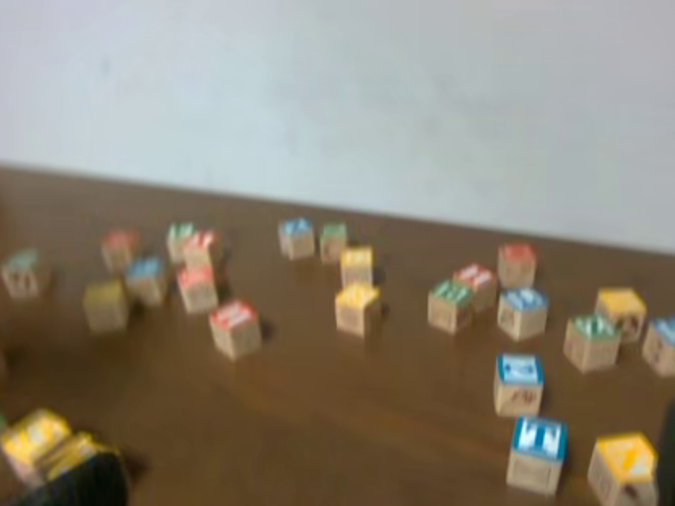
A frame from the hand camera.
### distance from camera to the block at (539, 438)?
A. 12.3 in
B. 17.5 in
A

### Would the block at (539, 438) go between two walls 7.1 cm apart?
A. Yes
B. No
A

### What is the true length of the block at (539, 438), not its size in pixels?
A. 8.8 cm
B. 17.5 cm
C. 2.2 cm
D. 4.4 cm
D

